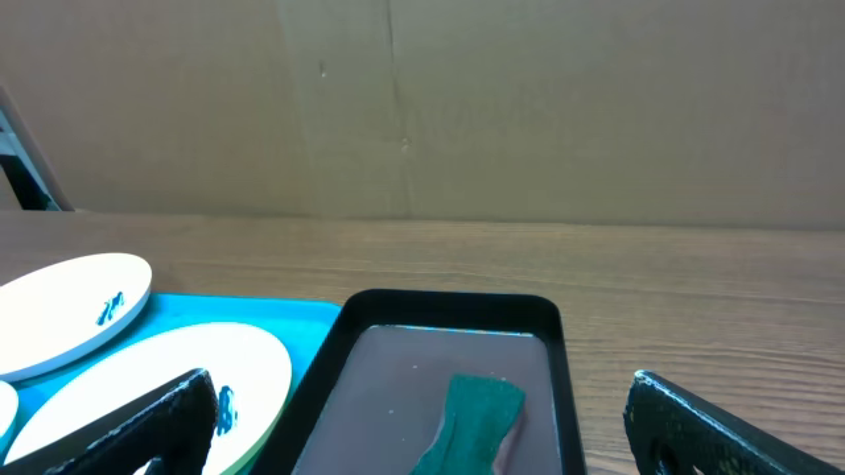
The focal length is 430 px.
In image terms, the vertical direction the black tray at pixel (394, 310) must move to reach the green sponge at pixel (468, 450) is down.
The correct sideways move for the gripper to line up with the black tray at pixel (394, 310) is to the left.
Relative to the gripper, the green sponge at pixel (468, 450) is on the right.
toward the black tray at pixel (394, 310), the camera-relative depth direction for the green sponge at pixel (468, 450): farther
